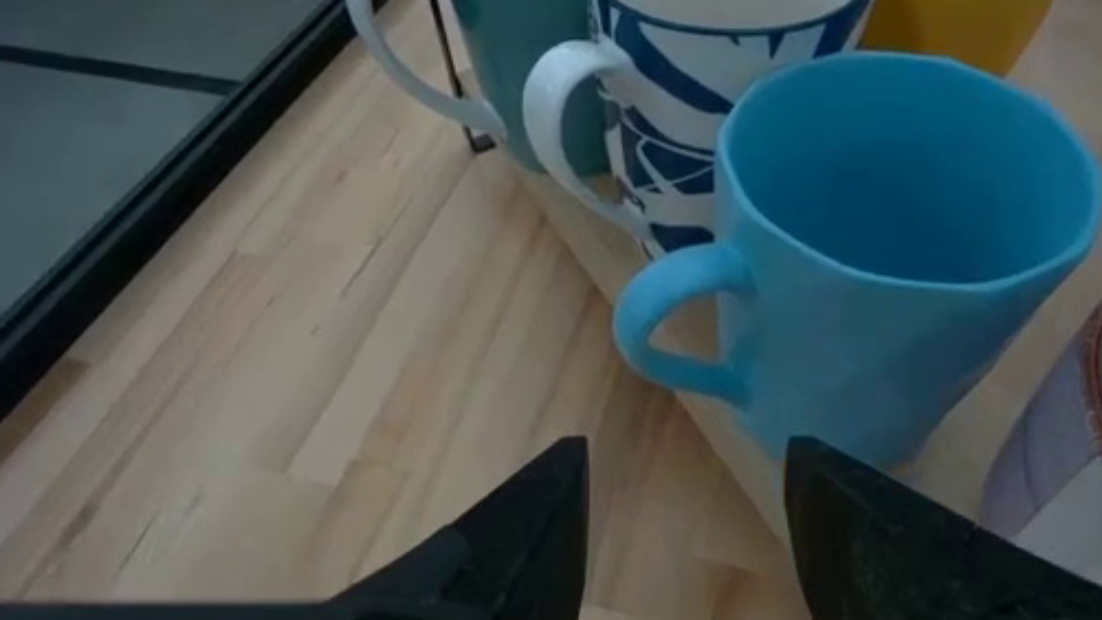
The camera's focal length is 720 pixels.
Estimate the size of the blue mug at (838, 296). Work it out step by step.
Physical span ≈ 11.7 cm
Endpoints: (752, 436), (978, 72)
Apparent span = √((978 - 752)² + (436 - 72)²) = 428 px
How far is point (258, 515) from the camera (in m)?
0.26
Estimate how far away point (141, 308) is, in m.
0.33
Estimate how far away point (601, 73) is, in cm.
19.8
